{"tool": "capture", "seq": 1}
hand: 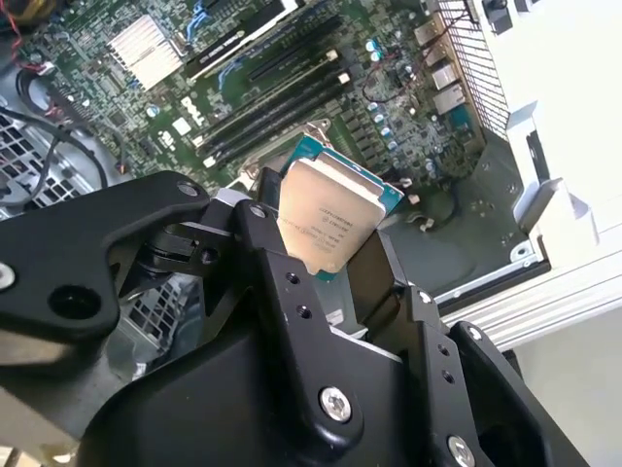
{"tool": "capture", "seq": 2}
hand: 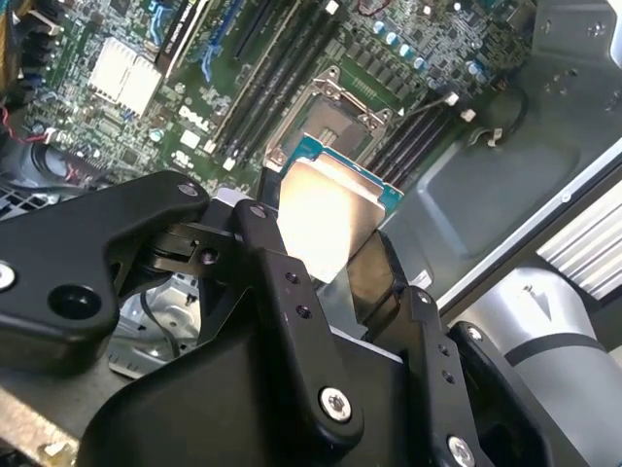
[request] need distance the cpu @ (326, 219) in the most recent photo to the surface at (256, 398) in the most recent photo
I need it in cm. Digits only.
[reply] 8.5
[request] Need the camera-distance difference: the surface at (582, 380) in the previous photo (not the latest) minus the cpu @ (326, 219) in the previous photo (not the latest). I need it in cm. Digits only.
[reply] 60.4
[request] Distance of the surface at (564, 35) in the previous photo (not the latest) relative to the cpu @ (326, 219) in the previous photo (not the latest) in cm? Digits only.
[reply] 16.8
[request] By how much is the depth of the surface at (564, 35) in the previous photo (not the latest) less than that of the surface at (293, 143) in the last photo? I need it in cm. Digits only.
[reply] 13.1
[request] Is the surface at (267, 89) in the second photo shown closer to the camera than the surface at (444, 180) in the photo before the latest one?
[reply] Yes
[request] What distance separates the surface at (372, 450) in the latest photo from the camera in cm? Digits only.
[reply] 6.6
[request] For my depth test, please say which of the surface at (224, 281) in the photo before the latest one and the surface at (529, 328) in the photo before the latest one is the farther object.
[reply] surface at (529, 328) in the photo before the latest one
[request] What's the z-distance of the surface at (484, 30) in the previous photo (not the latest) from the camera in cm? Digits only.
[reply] 19.0
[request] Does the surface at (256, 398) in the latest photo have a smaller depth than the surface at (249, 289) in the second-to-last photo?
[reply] Yes
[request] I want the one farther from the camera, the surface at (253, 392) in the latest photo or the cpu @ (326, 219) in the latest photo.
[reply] cpu @ (326, 219) in the latest photo
